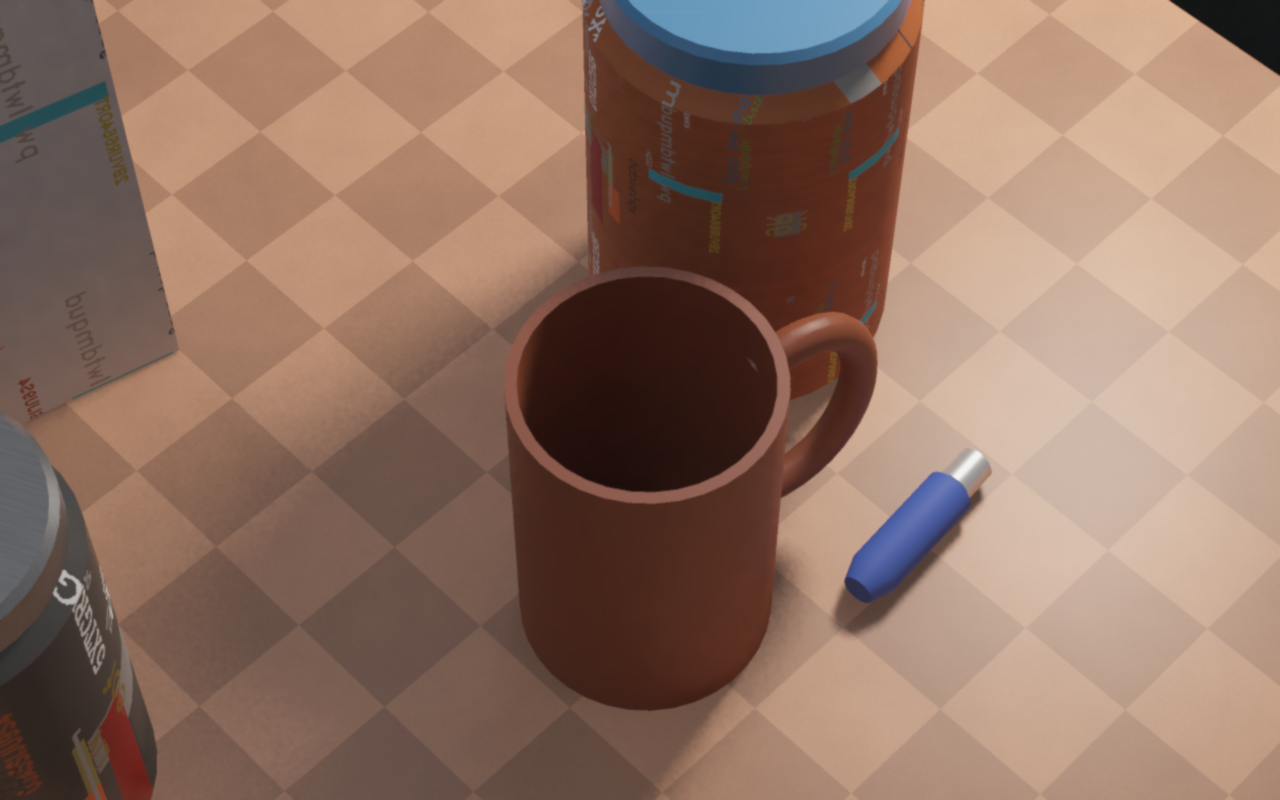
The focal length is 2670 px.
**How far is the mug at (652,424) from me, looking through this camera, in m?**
I'd estimate 0.712m.

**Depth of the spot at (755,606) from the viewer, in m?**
Roughly 0.692m from the viewpoint.

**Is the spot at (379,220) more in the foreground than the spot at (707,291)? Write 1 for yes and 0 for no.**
0

